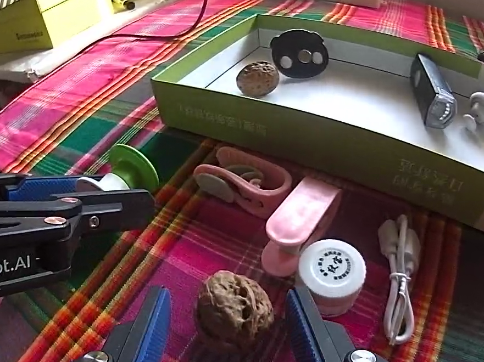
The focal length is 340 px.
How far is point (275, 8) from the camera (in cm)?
39.6
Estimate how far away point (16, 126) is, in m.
0.28
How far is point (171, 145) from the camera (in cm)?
21.5
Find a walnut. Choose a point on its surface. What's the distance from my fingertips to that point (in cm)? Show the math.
Where the fingertips would meet: at (227, 303), depth: about 12.9 cm
Walnut: at (234, 311), depth: about 11.0 cm
Ahead = object depth - fingertip depth = 11.0 - 12.9 = -1.9 cm
Right of the fingertips: about 0.2 cm
Down from the fingertips: about -0.3 cm
Total distance = sqrt(ahead^2 + right^2 + down^2) = sqrt((-1.9)^2 + 0.2^2 + (-0.3)^2) = 1.9 cm
